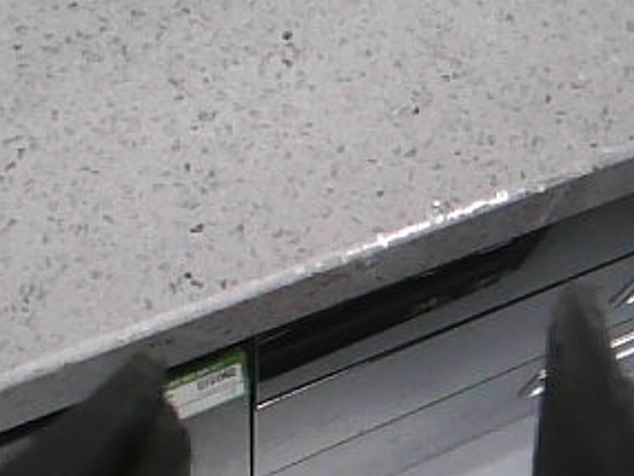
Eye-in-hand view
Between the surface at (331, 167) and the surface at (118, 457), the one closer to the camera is the surface at (118, 457).
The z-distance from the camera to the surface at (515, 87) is 28.7 cm.
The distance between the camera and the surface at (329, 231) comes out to 27.0 cm.
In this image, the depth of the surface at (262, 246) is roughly 26.8 cm.
